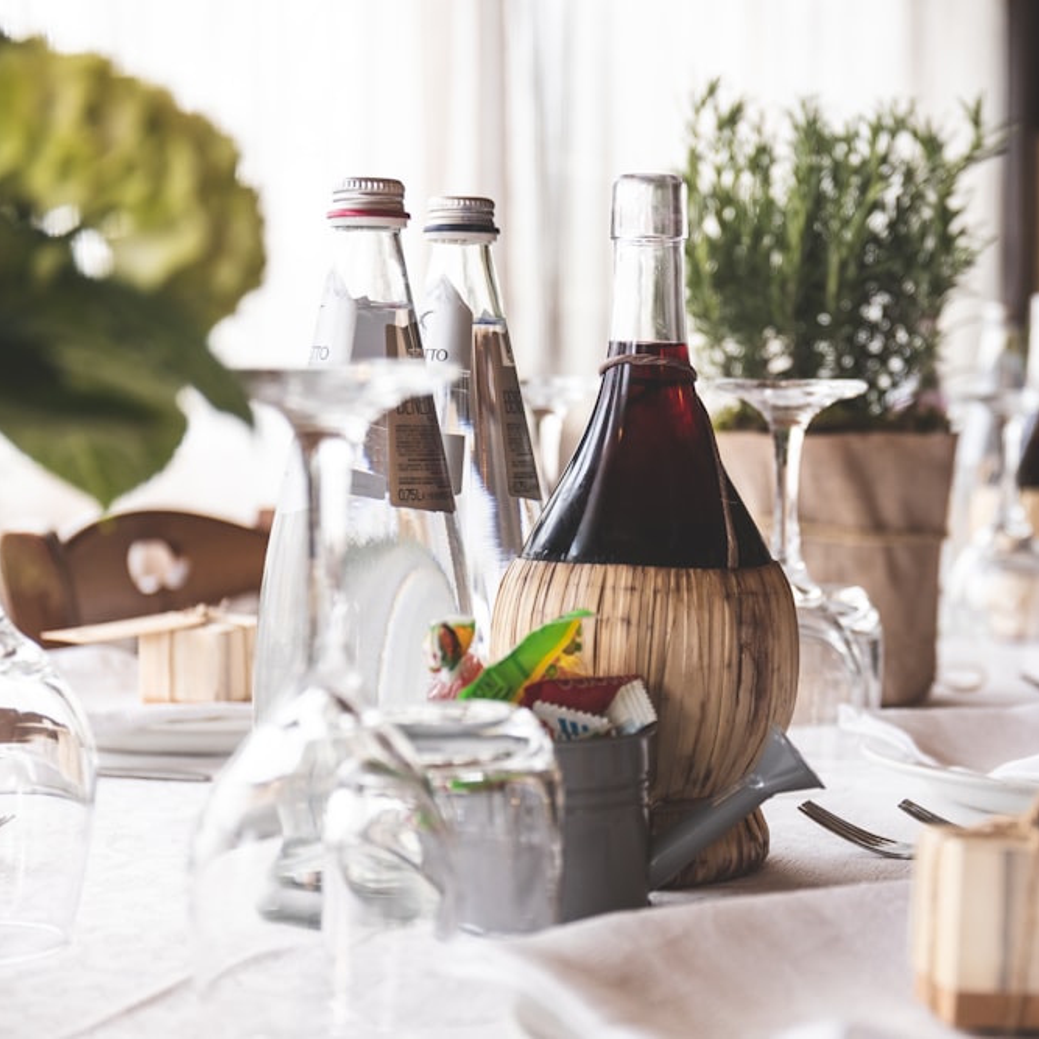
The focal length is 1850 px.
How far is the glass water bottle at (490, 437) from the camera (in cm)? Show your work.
Opposite edges: (429, 202), (495, 595)
Physical span ≈ 19.4 cm
Apparent span = √((495 - 429)² + (595 - 202)²) = 399 px
Distance = focal length · physical span / apparent span = 1850 · 19.4 / 399 = 89.9 cm
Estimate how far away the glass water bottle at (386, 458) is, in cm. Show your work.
Opposite edges: (346, 176), (288, 688)
Physical span ≈ 22.5 cm
Apparent span = √((346 - 288)² + (688 - 176)²) = 515 px
Distance = focal length · physical span / apparent span = 1850 · 22.5 / 515 = 80.8 cm
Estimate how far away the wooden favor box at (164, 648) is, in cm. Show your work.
Opposite edges: (43, 638), (255, 638)
Physical span ≈ 13.4 cm
Apparent span = 255 - 43 = 212 px
Distance = focal length · physical span / apparent span = 1850 · 13.4 / 212 = 116.9 cm
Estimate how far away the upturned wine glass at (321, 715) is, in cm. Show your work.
Opposite edges: (326, 367), (313, 1038)
Physical span ≈ 21.7 cm
Apparent span = √((326 - 313)² + (1038 - 367)²) = 671 px
Distance = focal length · physical span / apparent span = 1850 · 21.7 / 671 = 59.8 cm
